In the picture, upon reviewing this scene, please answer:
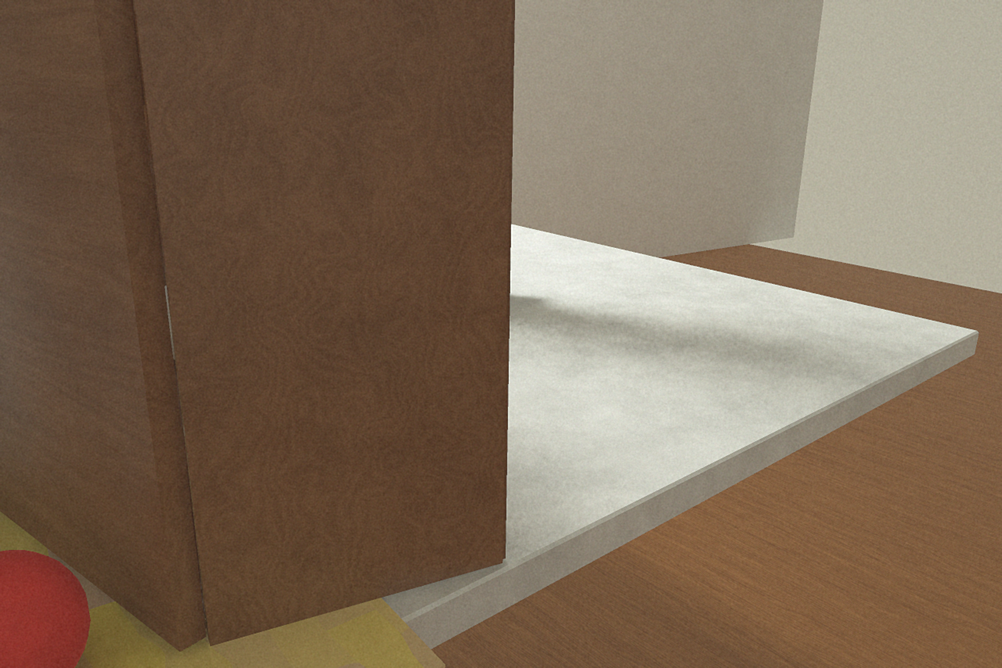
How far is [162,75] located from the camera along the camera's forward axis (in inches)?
12.63

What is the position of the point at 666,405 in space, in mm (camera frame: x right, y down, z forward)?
(136, 59, 689)

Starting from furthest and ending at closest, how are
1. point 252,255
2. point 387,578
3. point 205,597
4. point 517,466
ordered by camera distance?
point 517,466
point 387,578
point 205,597
point 252,255

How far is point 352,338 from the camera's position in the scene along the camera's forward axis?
0.388 m

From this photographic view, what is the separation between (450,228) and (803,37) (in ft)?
17.384

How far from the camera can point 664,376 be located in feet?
2.464

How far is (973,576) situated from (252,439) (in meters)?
2.002

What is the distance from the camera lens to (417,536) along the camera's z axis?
1.436 feet

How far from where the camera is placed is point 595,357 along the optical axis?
2.610ft

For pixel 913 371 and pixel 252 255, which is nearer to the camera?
pixel 252 255

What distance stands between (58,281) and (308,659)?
0.209 metres

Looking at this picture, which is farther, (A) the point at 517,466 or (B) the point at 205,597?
(A) the point at 517,466

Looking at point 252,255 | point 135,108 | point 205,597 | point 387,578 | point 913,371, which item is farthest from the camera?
point 913,371

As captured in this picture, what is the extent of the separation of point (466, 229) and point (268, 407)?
123 mm

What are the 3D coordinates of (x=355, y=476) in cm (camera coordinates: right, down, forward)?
(-7.2, 7.0, 41.0)

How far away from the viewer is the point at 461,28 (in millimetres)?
369

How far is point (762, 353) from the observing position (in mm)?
812

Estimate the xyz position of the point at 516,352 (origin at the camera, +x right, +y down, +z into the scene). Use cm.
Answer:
(1.5, 1.8, 80.7)

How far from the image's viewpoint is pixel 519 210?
14.067 ft

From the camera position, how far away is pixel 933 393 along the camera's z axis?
2954 mm

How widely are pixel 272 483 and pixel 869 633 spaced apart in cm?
167.0

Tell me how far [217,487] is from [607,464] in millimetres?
293

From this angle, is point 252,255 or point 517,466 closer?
point 252,255
